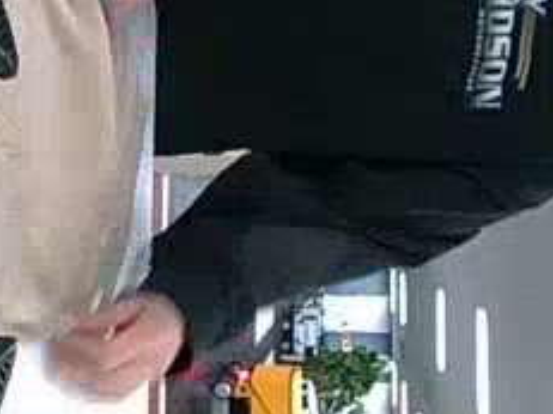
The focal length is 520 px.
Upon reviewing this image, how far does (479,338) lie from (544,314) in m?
2.079

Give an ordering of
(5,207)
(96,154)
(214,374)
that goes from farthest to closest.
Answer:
(214,374) → (96,154) → (5,207)

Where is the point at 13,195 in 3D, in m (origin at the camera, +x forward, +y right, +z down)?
(0.352, -0.188, -0.009)

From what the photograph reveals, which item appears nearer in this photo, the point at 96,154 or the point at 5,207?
the point at 5,207

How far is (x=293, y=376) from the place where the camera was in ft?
14.506

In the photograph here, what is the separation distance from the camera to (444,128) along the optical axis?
0.633 meters

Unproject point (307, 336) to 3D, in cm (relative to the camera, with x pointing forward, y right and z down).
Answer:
(963.0, 54.3, 237.2)

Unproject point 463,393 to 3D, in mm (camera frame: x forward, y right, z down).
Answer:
(7301, 2506, 2535)

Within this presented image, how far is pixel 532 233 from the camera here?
15.830 feet

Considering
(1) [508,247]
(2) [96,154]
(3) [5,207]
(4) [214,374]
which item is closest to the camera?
(3) [5,207]

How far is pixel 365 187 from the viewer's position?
0.671 meters

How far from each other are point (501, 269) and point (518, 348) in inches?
34.55

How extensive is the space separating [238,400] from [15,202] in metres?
4.307

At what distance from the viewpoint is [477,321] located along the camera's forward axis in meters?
6.570

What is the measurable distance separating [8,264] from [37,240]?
36 millimetres

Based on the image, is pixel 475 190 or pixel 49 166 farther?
pixel 475 190

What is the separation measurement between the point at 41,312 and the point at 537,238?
4.942 m

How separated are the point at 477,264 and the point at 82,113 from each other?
673.4 cm

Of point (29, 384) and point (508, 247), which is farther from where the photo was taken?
point (508, 247)

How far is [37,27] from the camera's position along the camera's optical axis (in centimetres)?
37.3

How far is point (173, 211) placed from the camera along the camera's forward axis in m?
3.439

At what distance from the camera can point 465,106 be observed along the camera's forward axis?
622 millimetres

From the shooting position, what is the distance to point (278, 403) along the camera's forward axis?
4271mm
